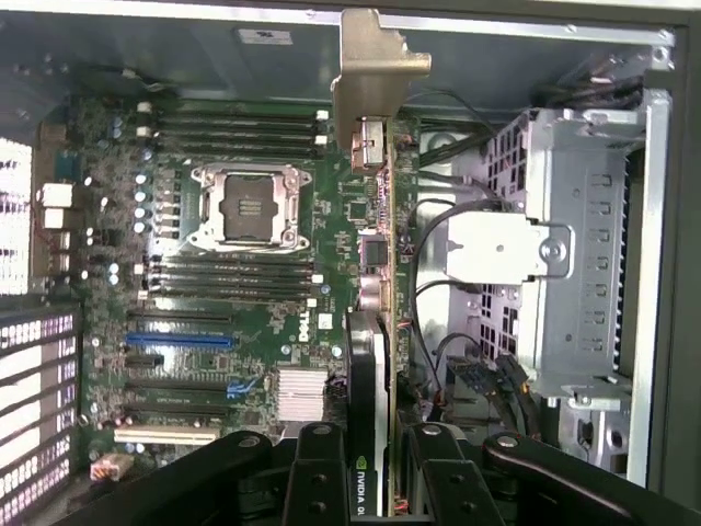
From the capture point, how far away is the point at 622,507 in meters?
0.077

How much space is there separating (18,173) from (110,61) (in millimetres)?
109

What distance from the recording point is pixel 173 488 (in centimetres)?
8.1

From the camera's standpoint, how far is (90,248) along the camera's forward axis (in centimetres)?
36.8

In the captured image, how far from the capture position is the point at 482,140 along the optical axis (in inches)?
14.96

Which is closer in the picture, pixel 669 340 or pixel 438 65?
pixel 669 340

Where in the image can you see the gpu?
(377, 218)

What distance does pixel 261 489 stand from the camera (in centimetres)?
9.5

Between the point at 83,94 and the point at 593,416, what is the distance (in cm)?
46.6

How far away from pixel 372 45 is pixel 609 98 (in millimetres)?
221

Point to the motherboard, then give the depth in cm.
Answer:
(273, 318), 37.3 cm

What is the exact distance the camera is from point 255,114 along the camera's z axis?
366mm

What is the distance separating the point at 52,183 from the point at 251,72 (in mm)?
191

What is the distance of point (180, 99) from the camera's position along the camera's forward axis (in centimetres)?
36.5

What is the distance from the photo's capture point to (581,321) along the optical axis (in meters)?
0.297

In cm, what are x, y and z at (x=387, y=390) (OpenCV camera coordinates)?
(1.2, 3.8, 13.3)

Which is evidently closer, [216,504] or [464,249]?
[216,504]

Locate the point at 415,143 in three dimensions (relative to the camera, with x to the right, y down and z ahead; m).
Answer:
(0.055, -0.104, 0.357)

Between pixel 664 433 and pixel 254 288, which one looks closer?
pixel 664 433
